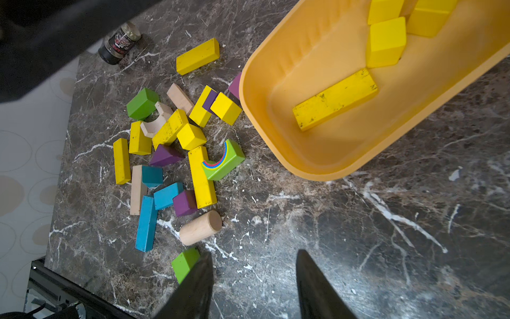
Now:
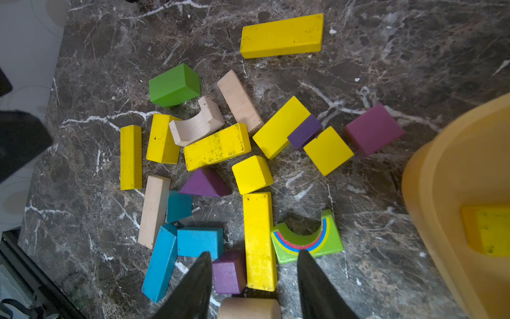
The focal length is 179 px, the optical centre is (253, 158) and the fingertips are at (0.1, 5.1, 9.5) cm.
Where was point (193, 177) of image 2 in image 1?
[157, 151]
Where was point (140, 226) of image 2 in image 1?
[131, 205]
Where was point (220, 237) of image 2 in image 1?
[180, 187]
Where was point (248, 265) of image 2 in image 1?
[196, 194]
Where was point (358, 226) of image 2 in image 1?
[253, 146]
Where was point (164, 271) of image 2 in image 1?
[148, 225]
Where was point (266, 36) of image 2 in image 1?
[188, 58]
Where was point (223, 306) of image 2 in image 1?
[183, 226]
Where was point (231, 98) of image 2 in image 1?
[175, 98]
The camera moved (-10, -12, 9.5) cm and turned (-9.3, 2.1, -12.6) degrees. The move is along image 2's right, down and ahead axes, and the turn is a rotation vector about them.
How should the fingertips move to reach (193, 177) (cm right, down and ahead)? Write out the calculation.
Match in image 1: (157, 151)
Lens distortion: small
Without the rotation = (157, 151) rotated by (9.3, -2.1, 12.6) degrees = (153, 98)
Parallax in y = 98 - 177 = -79 px
Pixels from centre = 98 - 158 = -60 px
Depth = (focal length × move down - pixels from centre × move ahead) / parallax = (179 × (-12) - (-60) × 9.5) / (-79) = (-2148 - (-570)) / (-79) = -1578 / (-79) = 20.0 cm
Right of the camera = (x - centre x) × depth / focal length = (193 - 253) × 20.0 / 179 = -6.7 cm
Down from the camera = (y - centre y) × depth / focal length = (177 - 158) × 20.0 / 179 = 2.1 cm
From the fingertips = (right, down, depth) - fingertips = (-6.7, 2.1, 20.0) - (0.1, 5.1, 9.5) = (-6.8, -3.0, 10.5) cm
Would the fingertips close on that exact spot? no
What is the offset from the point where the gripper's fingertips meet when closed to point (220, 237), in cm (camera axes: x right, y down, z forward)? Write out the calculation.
Match in image 1: (180, 187)
Lens distortion: small
Without the rotation = (180, 187) rotated by (9.3, -2.1, 12.6) degrees = (171, 141)
Parallax in y = 141 - 237 = -96 px
Pixels from centre = 141 - 158 = -17 px
Depth = (focal length × move down - pixels from centre × move ahead) / parallax = (179 × (-12) - (-17) × 9.5) / (-96) = (-2148 - (-161.5)) / (-96) = -1986.5 / (-96) = 20.7 cm
Right of the camera ≈ -3.9 cm
Down from the camera ≈ 8.6 cm
From the fingertips = (right, down, depth) - fingertips = (-3.9, 8.6, 20.7) - (0.1, 5.1, 9.5) = (-4.0, 3.5, 11.2) cm
Would the fingertips close on that exact spot? no
